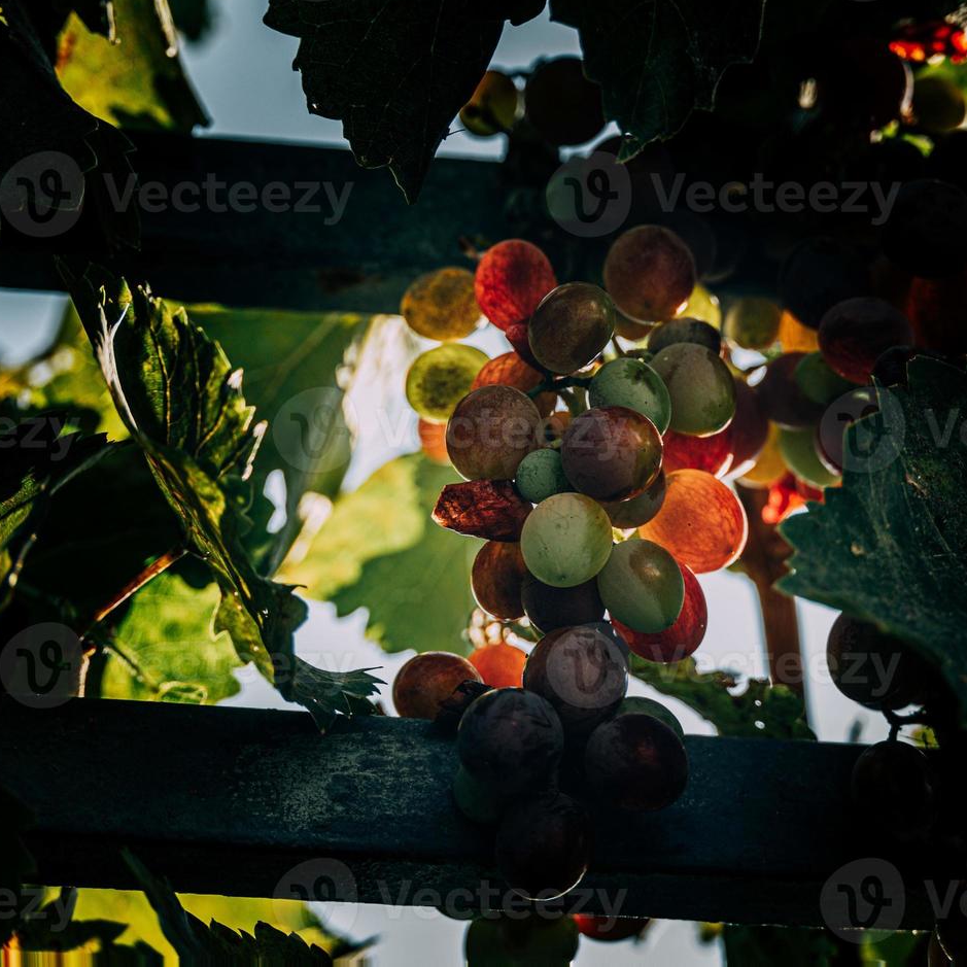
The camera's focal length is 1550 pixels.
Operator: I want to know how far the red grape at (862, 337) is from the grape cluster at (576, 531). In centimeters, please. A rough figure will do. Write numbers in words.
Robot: six centimetres
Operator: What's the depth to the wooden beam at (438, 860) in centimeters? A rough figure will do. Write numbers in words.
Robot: twenty-three centimetres
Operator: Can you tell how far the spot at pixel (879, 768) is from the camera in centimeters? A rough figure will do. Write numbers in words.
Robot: twenty-three centimetres
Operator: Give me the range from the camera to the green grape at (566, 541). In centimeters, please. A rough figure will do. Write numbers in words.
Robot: twenty-four centimetres
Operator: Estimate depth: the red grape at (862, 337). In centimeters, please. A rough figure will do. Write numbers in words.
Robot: twenty-seven centimetres
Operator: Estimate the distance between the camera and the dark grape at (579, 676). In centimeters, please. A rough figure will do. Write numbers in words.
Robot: twenty-three centimetres
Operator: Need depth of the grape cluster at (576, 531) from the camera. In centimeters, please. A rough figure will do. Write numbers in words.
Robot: twenty-four centimetres
